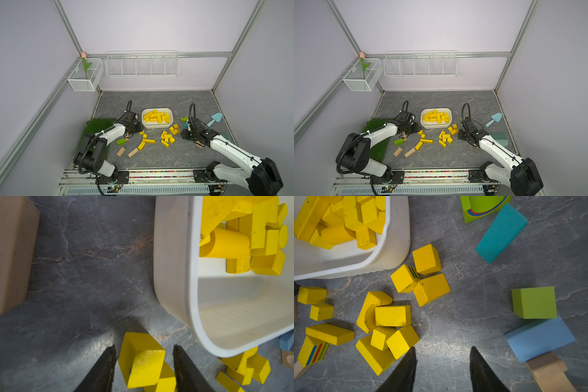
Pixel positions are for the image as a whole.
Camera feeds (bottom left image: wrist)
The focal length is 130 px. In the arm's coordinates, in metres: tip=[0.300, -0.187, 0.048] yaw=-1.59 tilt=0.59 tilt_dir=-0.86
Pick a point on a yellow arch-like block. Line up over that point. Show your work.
Yellow arch-like block: pixel (143, 363)
Going straight down, the gripper lands at: (137, 348)
Error right in the picture ≈ 0.004 m
Error up in the picture ≈ -0.012 m
Picture right, in the arm's axes = (cos(yaw), sin(yaw)) = (cos(-1.59), sin(-1.59)) = (-0.019, -1.000)
Picture up, in the arm's axes = (-sin(yaw), cos(yaw)) = (1.000, -0.019)
Move = error right × picture right + error up × picture up = 0.004 × (-0.019, -1.000) + (-0.012) × (1.000, -0.019) = (-0.012, -0.004) m
Target = tip + move = (0.300, -0.187) + (-0.012, -0.004) = (0.288, -0.191) m
Distance to move = √((-0.012)² + (-0.004)²) = 0.013 m
Lined up to begin with (within 0.02 m)? 0.013 < 0.02, so yes
